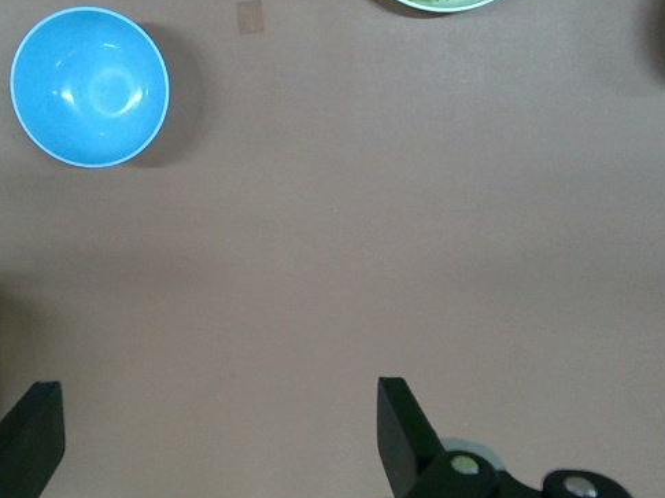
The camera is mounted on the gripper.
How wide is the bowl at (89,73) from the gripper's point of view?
~13.3 cm
